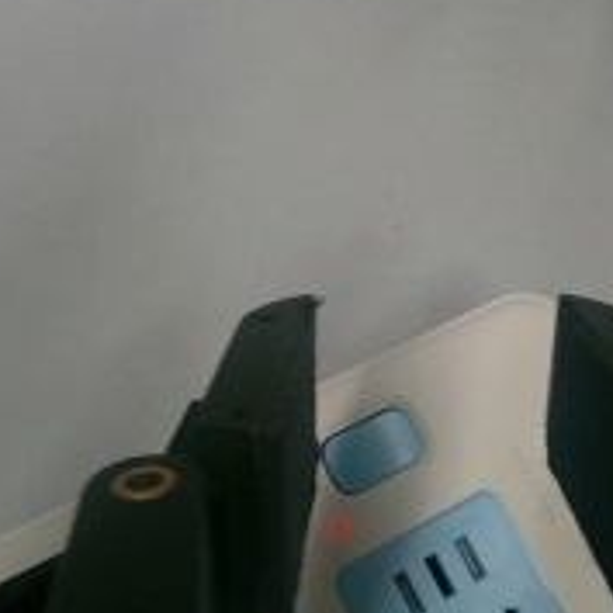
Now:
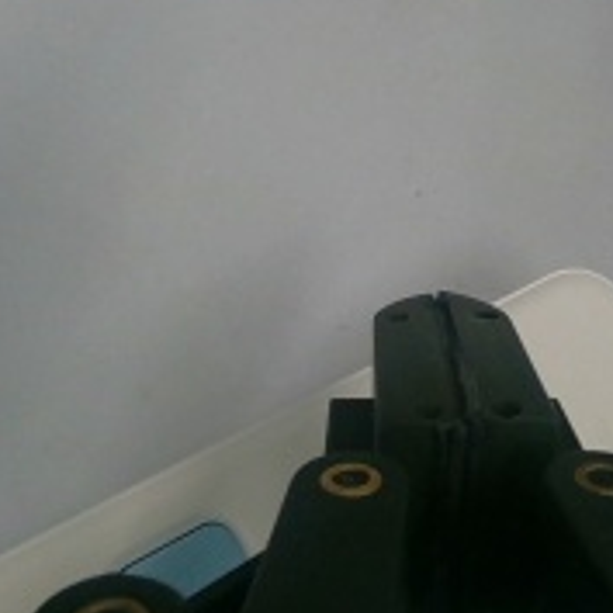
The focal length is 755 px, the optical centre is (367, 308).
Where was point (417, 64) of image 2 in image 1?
[399, 108]
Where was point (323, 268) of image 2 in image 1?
[306, 293]
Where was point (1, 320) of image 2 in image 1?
[22, 338]
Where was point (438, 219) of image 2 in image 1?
[414, 249]
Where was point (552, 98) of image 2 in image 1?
[527, 136]
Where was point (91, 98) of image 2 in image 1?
[106, 145]
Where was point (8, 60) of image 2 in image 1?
[36, 114]
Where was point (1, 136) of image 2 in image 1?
[27, 179]
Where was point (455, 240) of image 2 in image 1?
[429, 268]
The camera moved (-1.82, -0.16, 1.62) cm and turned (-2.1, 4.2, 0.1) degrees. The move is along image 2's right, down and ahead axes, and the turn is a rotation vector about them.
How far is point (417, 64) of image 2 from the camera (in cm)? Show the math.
Same point in image 1: (399, 108)
Lens distortion: small
With the camera's turn undone = (399, 108) rotated by (2.1, -4.2, -0.1) degrees = (343, 78)
Shift in x = 343 − 417 = -74 px
Pixels from centre = 343 − 367 = -24 px
Depth = (focal length × move right − pixels from centre × move ahead) ÷ shift = (755 × (-1.82) − (-24) × 1.62) ÷ (-74) = (-1374.1 − (-38.88)) ÷ (-74) = -1335.22 ÷ (-74) = 18.0 cm
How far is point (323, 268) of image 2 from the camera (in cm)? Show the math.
Same point in image 1: (306, 293)
Lens distortion: small
With the camera's turn undone = (306, 293) rotated by (2.1, -4.2, -0.1) degrees = (250, 265)
Shift in x = 250 − 323 = -73 px
Pixels from centre = 250 − 367 = -117 px
Depth = (focal length × move right − pixels from centre × move ahead) ÷ shift = (755 × (-1.82) − (-117) × 1.62) ÷ (-73) = (-1374.1 − (-189.54)) ÷ (-73) = -1184.56 ÷ (-73) = 16.2 cm
